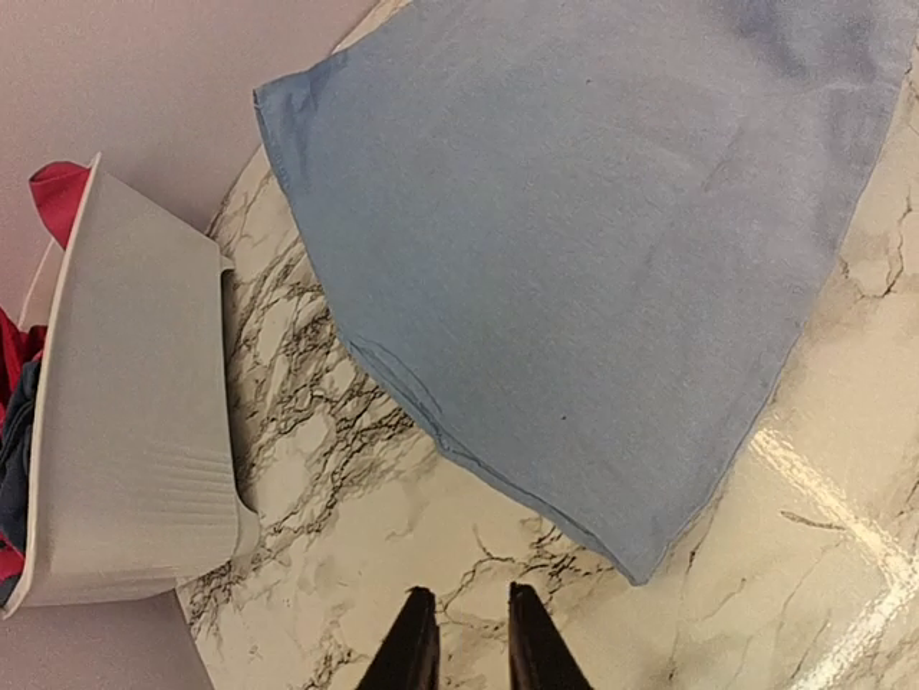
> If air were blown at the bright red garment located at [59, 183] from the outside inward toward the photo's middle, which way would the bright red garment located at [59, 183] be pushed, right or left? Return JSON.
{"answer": "right"}
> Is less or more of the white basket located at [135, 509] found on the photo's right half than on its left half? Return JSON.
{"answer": "less"}
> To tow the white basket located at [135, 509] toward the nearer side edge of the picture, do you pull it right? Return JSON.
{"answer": "no"}
